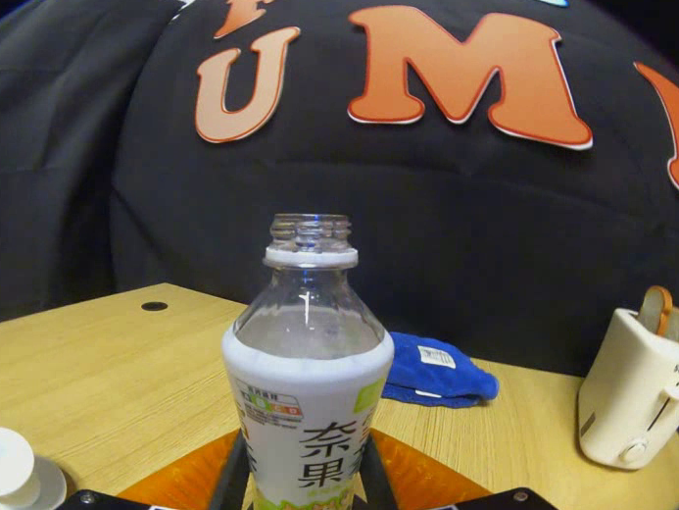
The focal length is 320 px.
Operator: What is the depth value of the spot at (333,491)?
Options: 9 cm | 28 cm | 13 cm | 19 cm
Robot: 9 cm
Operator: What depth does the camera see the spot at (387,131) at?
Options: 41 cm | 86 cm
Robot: 41 cm
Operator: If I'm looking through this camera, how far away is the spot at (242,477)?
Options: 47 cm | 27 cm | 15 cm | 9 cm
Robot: 9 cm
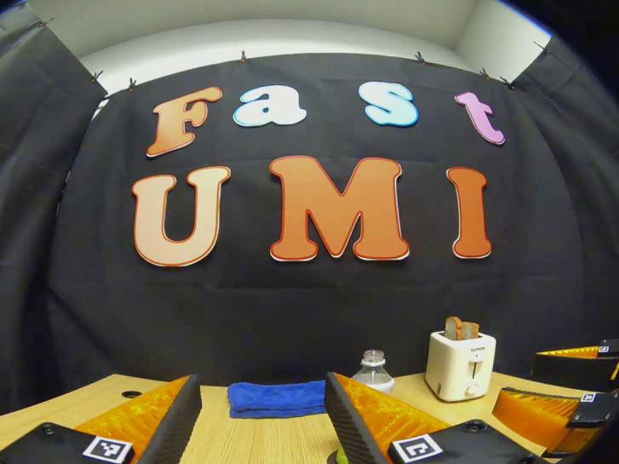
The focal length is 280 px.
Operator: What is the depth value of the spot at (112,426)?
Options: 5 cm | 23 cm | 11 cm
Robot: 5 cm
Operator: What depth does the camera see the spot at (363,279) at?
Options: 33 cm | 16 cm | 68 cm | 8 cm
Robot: 68 cm
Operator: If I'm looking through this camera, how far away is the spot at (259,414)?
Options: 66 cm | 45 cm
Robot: 45 cm
